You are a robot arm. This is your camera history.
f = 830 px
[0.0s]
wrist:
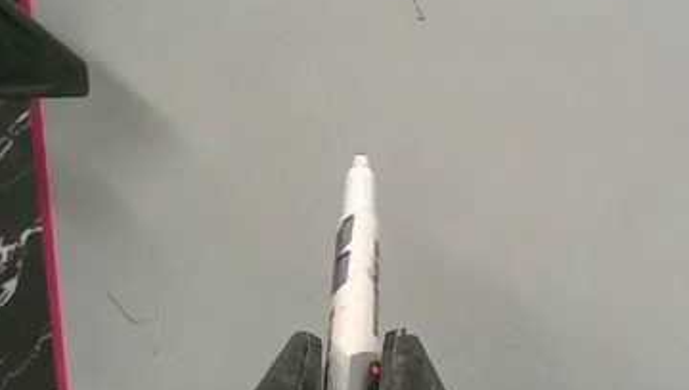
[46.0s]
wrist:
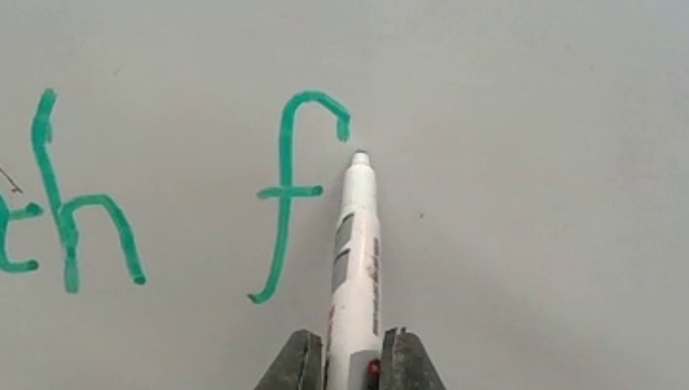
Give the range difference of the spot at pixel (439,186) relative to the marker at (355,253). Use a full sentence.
The additional distance from the camera to the spot at pixel (439,186), beyond the marker at (355,253), is 49 millimetres.
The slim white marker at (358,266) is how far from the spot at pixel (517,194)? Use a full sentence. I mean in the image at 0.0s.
A string stretched from the spot at pixel (517,194) to the slim white marker at (358,266) would measure 129 millimetres.
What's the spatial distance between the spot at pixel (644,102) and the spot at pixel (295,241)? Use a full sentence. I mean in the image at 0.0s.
The 3D distance between the spot at pixel (644,102) and the spot at pixel (295,241) comes to 132 millimetres.
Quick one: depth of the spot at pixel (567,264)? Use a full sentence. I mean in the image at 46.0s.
The camera is separated from the spot at pixel (567,264) by 227 millimetres.
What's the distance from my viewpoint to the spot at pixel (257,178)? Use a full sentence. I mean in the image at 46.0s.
Along the camera's viewing axis, the spot at pixel (257,178) is 213 millimetres out.
